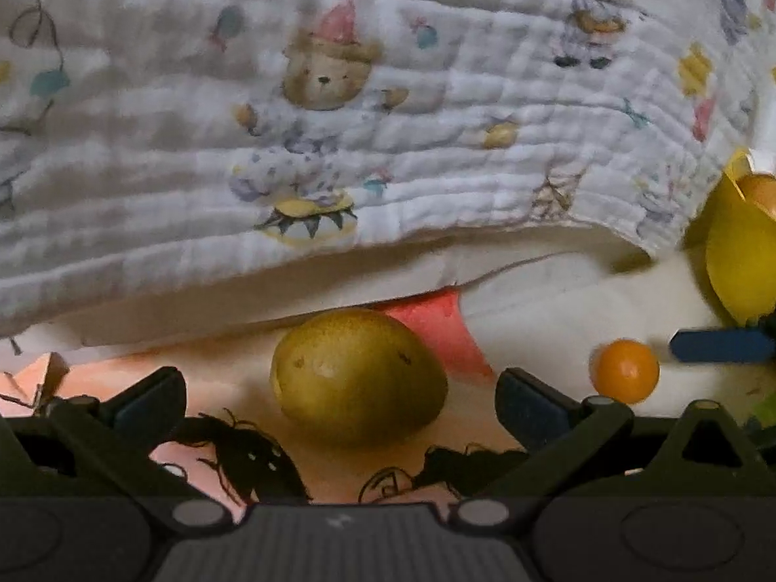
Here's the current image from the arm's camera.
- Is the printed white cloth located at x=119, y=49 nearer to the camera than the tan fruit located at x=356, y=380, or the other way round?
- The printed white cloth.
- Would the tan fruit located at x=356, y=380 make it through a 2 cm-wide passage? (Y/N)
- N.
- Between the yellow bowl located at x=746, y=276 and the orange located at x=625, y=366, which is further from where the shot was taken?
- The yellow bowl.
